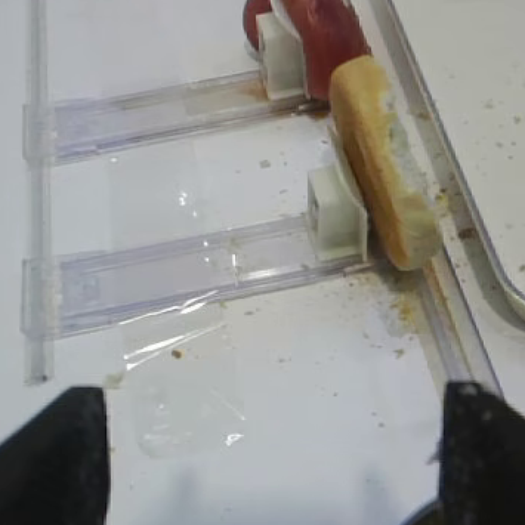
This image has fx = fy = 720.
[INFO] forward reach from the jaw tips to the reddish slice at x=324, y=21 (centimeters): 25.4
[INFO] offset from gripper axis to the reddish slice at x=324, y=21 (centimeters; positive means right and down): 2.7, -5.3
